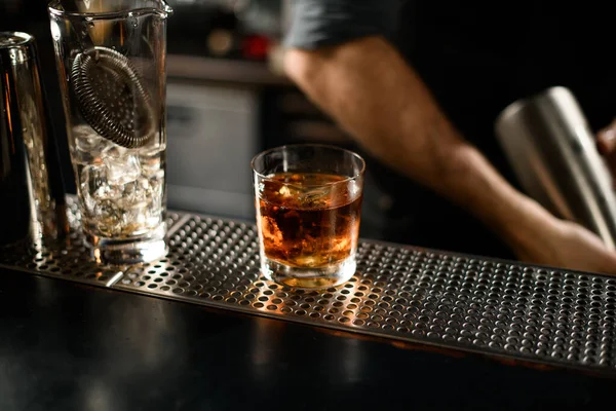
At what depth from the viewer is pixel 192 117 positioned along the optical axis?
9.18 ft

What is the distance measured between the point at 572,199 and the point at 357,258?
0.33m

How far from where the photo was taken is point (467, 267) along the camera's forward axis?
79cm

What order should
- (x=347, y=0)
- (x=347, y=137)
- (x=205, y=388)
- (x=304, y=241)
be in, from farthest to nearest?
(x=347, y=137) → (x=347, y=0) → (x=304, y=241) → (x=205, y=388)

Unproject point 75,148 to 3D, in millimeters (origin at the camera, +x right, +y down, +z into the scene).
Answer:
(-237, -58, 754)

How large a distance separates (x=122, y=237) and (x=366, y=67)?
674 mm

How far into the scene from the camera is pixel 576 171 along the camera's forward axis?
0.96 metres

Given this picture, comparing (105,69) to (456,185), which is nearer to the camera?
(105,69)

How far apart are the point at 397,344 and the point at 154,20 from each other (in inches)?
15.2

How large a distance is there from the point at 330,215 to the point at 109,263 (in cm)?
25

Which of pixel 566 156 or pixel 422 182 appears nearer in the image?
pixel 566 156

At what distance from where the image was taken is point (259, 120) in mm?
2684

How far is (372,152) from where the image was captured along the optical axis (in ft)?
4.55

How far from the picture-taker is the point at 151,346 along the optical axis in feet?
2.11

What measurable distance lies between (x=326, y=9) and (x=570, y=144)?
1.64ft

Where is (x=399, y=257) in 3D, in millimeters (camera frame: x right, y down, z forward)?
(102, 57, 820)

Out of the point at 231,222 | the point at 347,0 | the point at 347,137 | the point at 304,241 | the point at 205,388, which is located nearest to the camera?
the point at 205,388

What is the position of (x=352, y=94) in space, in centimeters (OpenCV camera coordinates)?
(8, -20, 133)

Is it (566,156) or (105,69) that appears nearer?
(105,69)

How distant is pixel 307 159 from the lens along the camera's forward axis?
0.79 meters

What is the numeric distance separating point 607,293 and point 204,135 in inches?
86.9

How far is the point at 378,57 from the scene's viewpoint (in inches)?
51.6

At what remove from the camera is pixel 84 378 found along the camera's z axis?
0.60 meters
